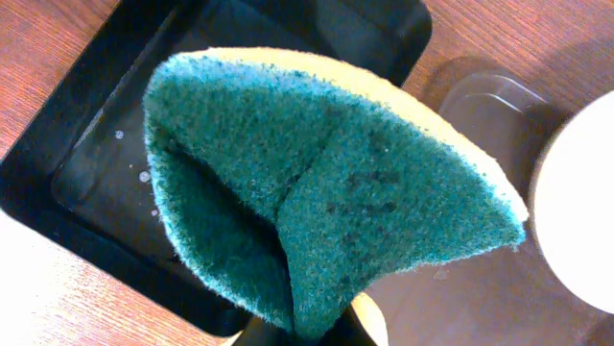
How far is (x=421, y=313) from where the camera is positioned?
253 millimetres

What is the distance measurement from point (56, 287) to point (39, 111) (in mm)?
130

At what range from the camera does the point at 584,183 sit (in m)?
0.26

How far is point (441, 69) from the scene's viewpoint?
26.7 centimetres

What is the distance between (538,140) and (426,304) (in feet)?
0.57

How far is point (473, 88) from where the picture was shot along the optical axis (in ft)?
0.86

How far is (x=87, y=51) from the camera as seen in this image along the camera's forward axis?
0.20 metres

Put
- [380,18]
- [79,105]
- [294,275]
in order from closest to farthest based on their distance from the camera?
[294,275] < [79,105] < [380,18]

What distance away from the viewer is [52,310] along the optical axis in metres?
0.23

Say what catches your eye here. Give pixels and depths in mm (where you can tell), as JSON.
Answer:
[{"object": "folded green sponge", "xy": [317, 183]}, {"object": "black tray", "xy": [87, 163], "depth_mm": 233}]

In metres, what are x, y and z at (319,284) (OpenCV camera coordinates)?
(0.002, 0.023, 0.064)

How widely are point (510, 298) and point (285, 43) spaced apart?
0.933ft

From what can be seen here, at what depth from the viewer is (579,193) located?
26.0 cm

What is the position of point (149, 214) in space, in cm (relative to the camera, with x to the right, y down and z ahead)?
(-12.1, 3.1, 23.6)

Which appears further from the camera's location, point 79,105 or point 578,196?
point 578,196

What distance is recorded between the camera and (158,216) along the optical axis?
0.24m

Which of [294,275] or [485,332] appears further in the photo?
[485,332]

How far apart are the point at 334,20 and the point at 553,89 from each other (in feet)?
0.67
